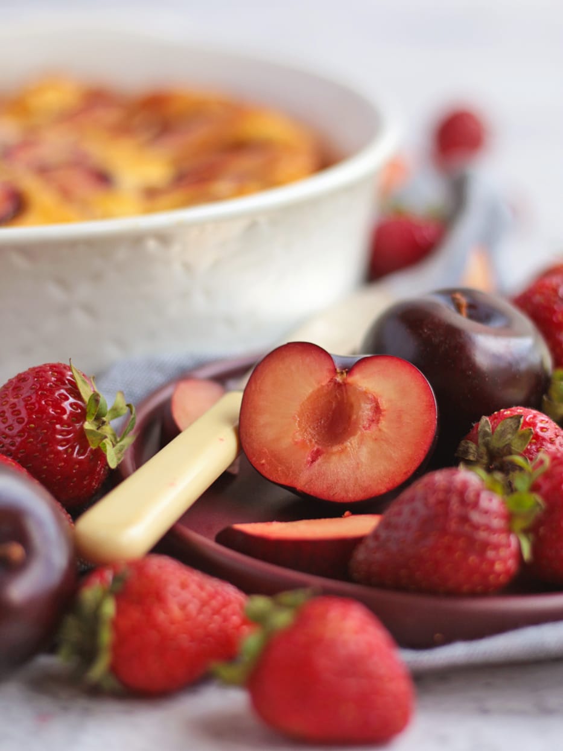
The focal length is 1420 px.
The camera sees the plum slice wedge at column 336, row 422 at a depth of 37 cm.
The actual distance between the whole dark plum at column 465, row 355 and the strawberry green calyx at column 92, row 634 is close to 13 cm.
The whole dark plum at column 465, row 355 measures 5 cm across.
Width-wise, the ripe red strawberry at column 324, row 671 comes in at 3 cm.
The real-world width of the plum slice wedge at column 336, row 422 is close to 5 cm.
Looking at the whole dark plum at column 465, row 355 and the ripe red strawberry at column 324, row 671, the one further back is the whole dark plum.
